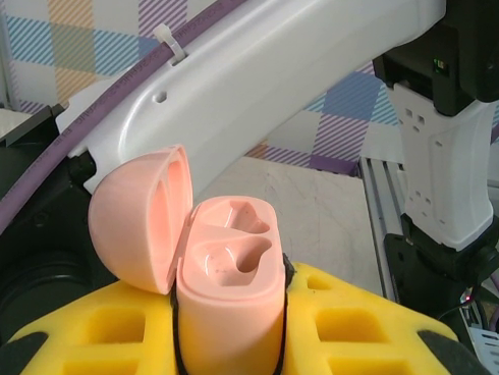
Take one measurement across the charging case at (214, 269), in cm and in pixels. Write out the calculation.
Real size ≈ 4.4 cm
Edges: (130, 161), (279, 353)
Size in the image = √((279 − 130)² + (353 − 161)²) = 243 px
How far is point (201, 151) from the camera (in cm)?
16.7
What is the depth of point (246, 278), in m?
0.08
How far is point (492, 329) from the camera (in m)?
0.46
